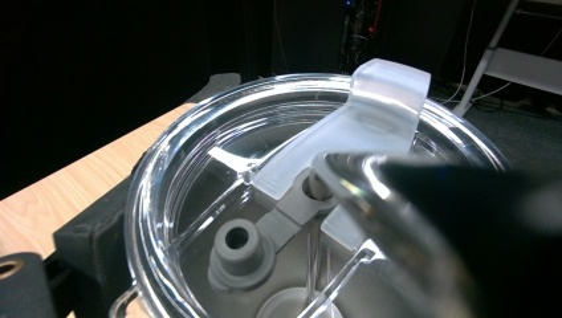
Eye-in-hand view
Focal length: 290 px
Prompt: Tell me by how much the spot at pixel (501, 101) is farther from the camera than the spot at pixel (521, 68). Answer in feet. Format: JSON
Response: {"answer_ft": 1.0}

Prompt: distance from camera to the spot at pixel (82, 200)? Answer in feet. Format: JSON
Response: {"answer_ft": 1.5}

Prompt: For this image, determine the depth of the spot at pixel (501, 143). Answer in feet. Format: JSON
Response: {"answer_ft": 4.8}

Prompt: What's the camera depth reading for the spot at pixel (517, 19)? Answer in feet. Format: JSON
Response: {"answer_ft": 4.6}

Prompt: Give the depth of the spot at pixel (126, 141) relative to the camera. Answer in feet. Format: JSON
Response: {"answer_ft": 1.8}

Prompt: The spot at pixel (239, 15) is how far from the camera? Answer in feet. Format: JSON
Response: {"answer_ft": 5.0}

